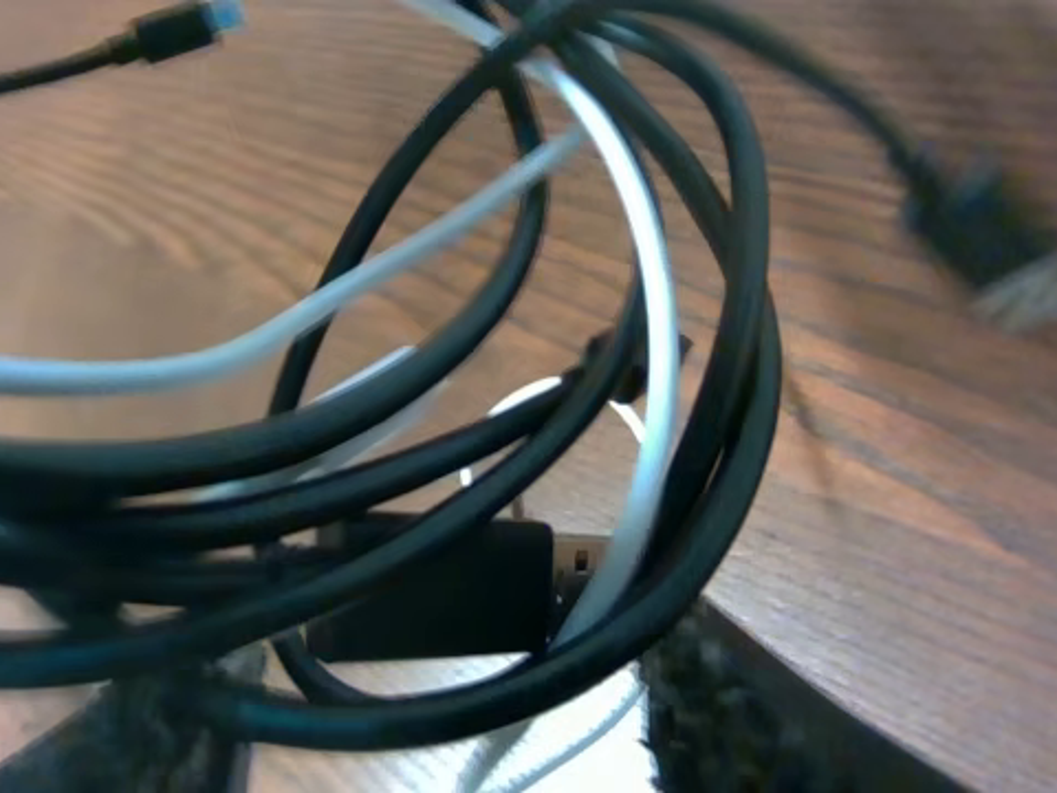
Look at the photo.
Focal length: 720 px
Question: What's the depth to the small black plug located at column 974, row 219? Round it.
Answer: Its depth is about 20 cm.

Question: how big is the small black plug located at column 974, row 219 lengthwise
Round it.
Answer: 5 cm or so.

